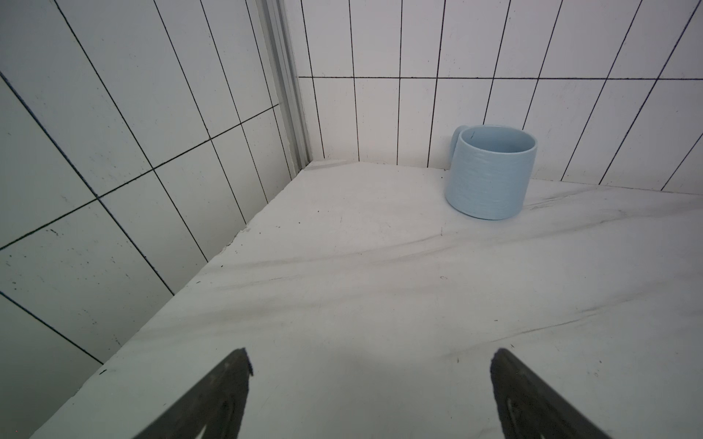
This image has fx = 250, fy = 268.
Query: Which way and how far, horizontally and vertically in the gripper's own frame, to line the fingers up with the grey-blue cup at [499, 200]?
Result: right by 0.168 meters; down by 0.026 meters
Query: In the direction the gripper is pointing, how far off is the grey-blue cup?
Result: 0.212 meters
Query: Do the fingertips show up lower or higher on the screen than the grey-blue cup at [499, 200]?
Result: lower
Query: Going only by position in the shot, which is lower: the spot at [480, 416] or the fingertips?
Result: the spot at [480, 416]
